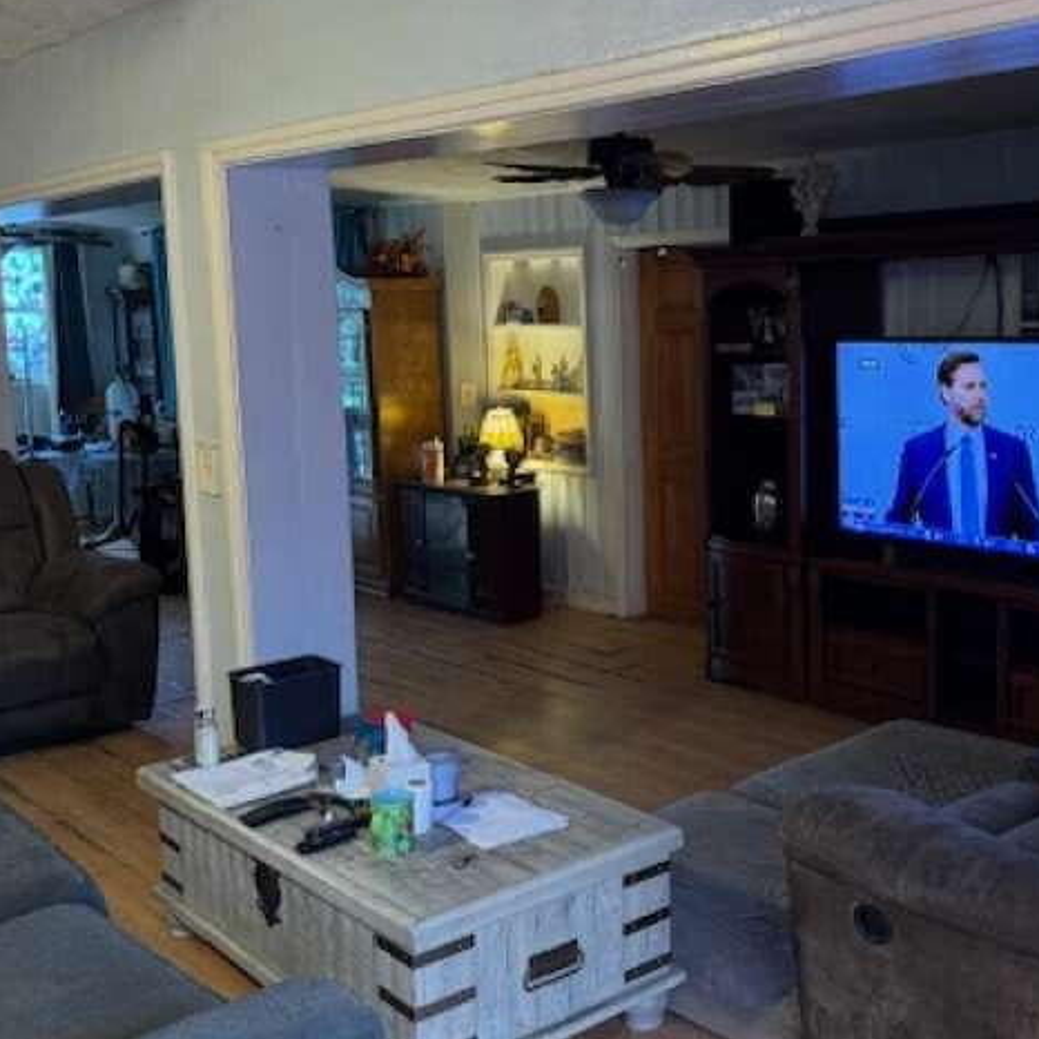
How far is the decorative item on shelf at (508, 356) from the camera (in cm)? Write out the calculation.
Edges: (506, 326), (510, 392)
Physical span across the view ≈ 36.8 cm
Span in pixels = √((510 - 506)² + (392 - 326)²) = 66 px
Focal length ≈ 1350 px
Distance from the camera = focal length × physical span / span in pixels = 1350 × 36.8 / 66 = 752.7 cm
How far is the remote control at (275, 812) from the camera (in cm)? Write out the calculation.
Edges: (240, 820), (319, 795)
Physical span across the view ≈ 18.2 cm
Span in pixels = √((319 - 240)² + (820 - 795)²) = 83 px
Distance from the camera = focal length × physical span / span in pixels = 1350 × 18.2 / 83 = 296.0 cm
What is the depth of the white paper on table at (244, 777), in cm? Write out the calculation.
Edges: (176, 785), (315, 756)
Physical span across the view ≈ 33.2 cm
Span in pixels = √((315 - 176)² + (785 - 756)²) = 142 px
Distance from the camera = focal length × physical span / span in pixels = 1350 × 33.2 / 142 = 315.6 cm
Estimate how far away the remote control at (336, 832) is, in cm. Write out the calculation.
Edges: (296, 845), (369, 822)
Physical span across the view ≈ 15.8 cm
Span in pixels = √((369 - 296)² + (845 - 822)²) = 77 px
Distance from the camera = focal length × physical span / span in pixels = 1350 × 15.8 / 77 = 277.0 cm
